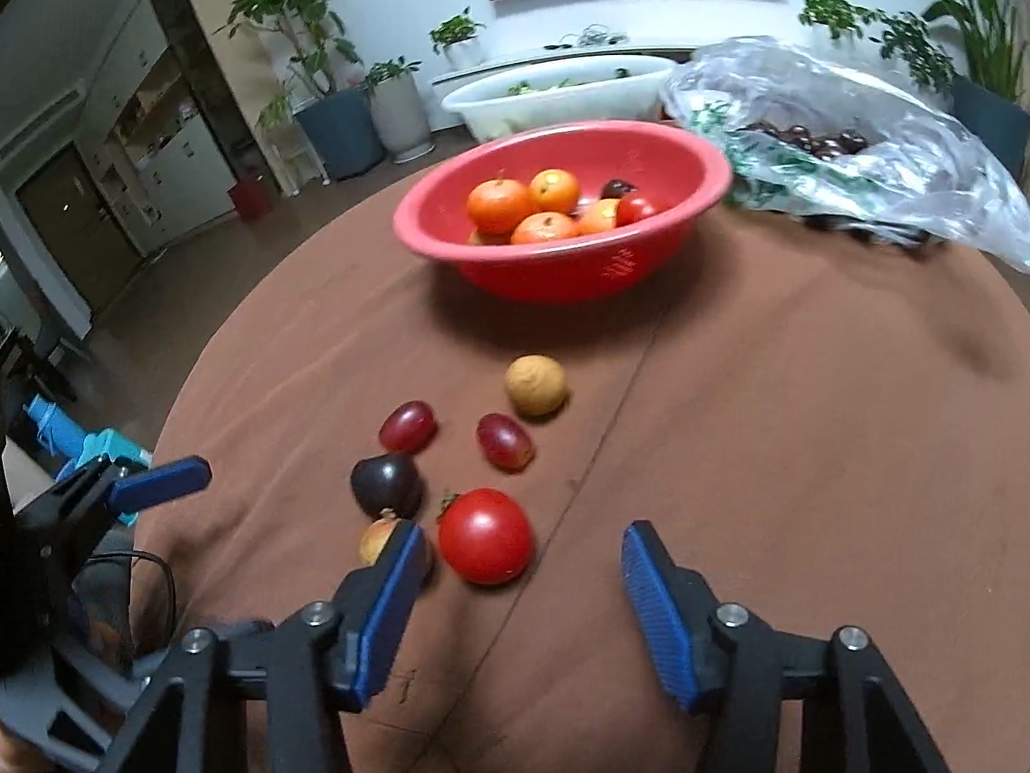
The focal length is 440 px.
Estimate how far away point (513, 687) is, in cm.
12.4
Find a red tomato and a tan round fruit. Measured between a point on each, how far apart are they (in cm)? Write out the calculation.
Red tomato: pixel (485, 535), depth ~ 13.7 cm
Tan round fruit: pixel (535, 385), depth ~ 17.7 cm
Gap in the image plane ~ 5.4 cm
Depth gap = 17.7 - 13.7 = 4.0 cm
Total distance = sqrt(gap in the image plane**2 + depth gap**2) = sqrt(5.4**2 + 4.0**2) = 6.7 cm
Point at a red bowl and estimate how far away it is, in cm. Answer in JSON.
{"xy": [562, 223], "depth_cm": 22.9}
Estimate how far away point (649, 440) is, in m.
0.170
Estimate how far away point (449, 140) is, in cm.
207.4
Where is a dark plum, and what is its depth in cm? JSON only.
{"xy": [385, 484], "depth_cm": 16.3}
